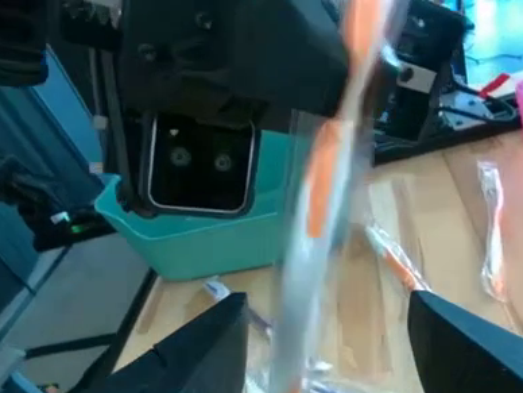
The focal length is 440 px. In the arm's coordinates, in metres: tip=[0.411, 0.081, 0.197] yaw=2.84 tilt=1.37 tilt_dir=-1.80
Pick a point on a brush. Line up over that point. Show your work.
Brush: pixel (320, 230)
Going straight down, the gripper lands at: (339, 314)
Offset right in the picture ≈ 0.004 m
Offset up in the picture ≈ -0.001 m
Picture right, in the arm's axes = (cos(yaw), sin(yaw)) = (cos(2.84), sin(2.84)) = (-0.955, 0.297)
Picture up, in the arm's axes = (-sin(yaw), cos(yaw)) = (-0.297, -0.955)
Move = offset right × picture right + offset up × picture up = 0.004 × (-0.955, 0.297) + (-0.001) × (-0.297, -0.955) = (-0.004, 0.002) m
Target = tip + move = (0.411, 0.081) + (-0.004, 0.002) = (0.407, 0.083) m
Distance to move = √((-0.004)² + 0.002²) = 0.004 m
Lined up already (within 0.02 m)? 0.004 < 0.02, so yes
